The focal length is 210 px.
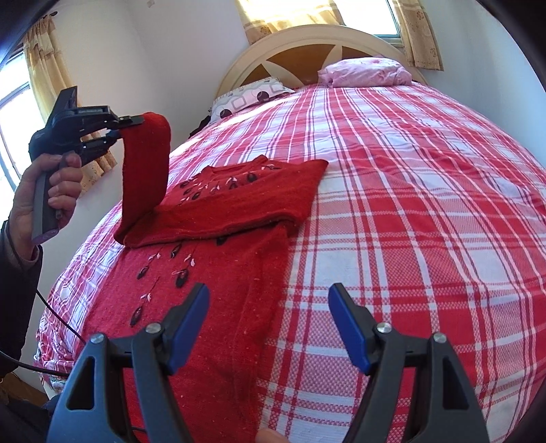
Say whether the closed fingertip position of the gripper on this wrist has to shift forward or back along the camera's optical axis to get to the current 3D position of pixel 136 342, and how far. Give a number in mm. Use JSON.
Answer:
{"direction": "back", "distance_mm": 67}

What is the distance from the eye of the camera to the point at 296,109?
0.77 metres

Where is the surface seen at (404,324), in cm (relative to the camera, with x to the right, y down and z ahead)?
(10.6, 7.0, 12.5)

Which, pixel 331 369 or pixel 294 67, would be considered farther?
pixel 294 67

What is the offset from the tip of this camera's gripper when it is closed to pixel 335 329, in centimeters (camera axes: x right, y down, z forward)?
(5.3, 4.0, 1.8)

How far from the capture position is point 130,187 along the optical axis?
0.30m

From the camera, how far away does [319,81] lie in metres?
1.29

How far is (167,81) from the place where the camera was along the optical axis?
62.45 inches

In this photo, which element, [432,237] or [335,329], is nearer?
[335,329]

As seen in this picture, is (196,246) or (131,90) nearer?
(196,246)

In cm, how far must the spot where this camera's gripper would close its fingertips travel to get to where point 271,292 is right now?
6.4

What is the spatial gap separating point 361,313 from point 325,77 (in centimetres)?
143.3

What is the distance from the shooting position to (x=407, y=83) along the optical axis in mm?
794

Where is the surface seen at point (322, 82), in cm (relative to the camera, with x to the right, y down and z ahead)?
(38.5, -104.9, 115.3)

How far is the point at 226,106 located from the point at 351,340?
57.56 inches

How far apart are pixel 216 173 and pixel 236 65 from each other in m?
1.58

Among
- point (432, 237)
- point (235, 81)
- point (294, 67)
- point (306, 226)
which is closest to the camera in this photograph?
point (432, 237)

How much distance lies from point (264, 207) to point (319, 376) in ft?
0.69

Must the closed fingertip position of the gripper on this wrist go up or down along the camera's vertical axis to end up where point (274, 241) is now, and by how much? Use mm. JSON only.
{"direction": "up", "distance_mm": 27}

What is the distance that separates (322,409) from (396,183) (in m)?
0.29

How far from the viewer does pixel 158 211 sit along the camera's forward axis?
40.7cm

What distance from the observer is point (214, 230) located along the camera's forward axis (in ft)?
0.97

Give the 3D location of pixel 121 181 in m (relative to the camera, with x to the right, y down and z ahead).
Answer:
(-1.217, -0.433, 1.412)

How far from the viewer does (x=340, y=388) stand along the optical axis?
0.11 metres

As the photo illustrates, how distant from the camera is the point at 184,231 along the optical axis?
31.9 centimetres

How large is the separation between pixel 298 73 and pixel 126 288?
177.2 cm

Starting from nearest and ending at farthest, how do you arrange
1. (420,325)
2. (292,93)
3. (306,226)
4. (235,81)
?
(420,325)
(306,226)
(292,93)
(235,81)
